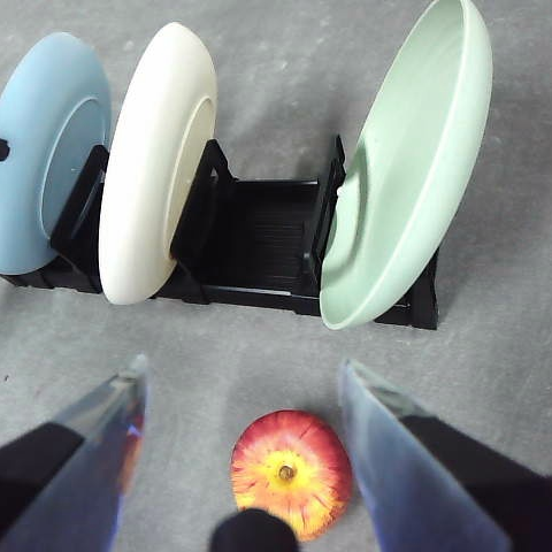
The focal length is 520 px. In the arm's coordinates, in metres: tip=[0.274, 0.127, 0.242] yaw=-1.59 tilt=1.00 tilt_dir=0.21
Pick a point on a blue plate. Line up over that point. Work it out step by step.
Blue plate: at (51, 115)
Spot straight below the gripper: (365, 521)
Error right in the image ≈ -0.167 m
Error up in the image ≈ 0.241 m
Image right, in the arm's axes = (cos(yaw), sin(yaw)) = (cos(-1.59), sin(-1.59)) = (-0.019, -1.000)
Image up, in the arm's axes = (-sin(yaw), cos(yaw)) = (1.000, -0.019)
Move = error right · image right + error up · image up = -0.167 · (-0.019, -1.000) + 0.241 · (1.000, -0.019) = (0.244, 0.162) m
Target = tip + move = (0.274, 0.127) + (0.244, 0.162) = (0.518, 0.289) m
Length of the move = √(0.244² + 0.162²) = 0.293 m
Already lined up (within 0.02 m)? 0.293 ≥ 0.02, so no
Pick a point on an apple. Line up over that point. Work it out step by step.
Apple: at (291, 470)
Spot straight below the gripper: (365, 521)
Error right in the image ≈ -0.031 m
Error up in the image ≈ 0.019 m
Image right, in the arm's axes = (cos(yaw), sin(yaw)) = (cos(-1.59), sin(-1.59)) = (-0.019, -1.000)
Image up, in the arm's axes = (-sin(yaw), cos(yaw)) = (1.000, -0.019)
Move = error right · image right + error up · image up = -0.031 · (-0.019, -1.000) + 0.019 · (1.000, -0.019) = (0.020, 0.031) m
Target = tip + move = (0.274, 0.127) + (0.020, 0.031) = (0.294, 0.158) m
Length of the move = √(0.020² + 0.031²) = 0.037 m
Already lined up (within 0.02 m)? 0.037 ≥ 0.02, so no
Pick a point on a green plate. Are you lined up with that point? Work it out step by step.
Green plate: at (401, 190)
Spot straight below the gripper: (365, 521)
Error right in the image ≈ 0.055 m
Error up in the image ≈ 0.184 m
Image right, in the arm's axes = (cos(yaw), sin(yaw)) = (cos(-1.59), sin(-1.59)) = (-0.019, -1.000)
Image up, in the arm's axes = (-sin(yaw), cos(yaw)) = (1.000, -0.019)
Move = error right · image right + error up · image up = 0.055 · (-0.019, -1.000) + 0.184 · (1.000, -0.019) = (0.183, -0.058) m
Target = tip + move = (0.274, 0.127) + (0.183, -0.058) = (0.457, 0.069) m
Length of the move = √(0.183² + (-0.058)²) = 0.192 m
Lined up (within 0.02 m)? 0.192 ≥ 0.02, so no
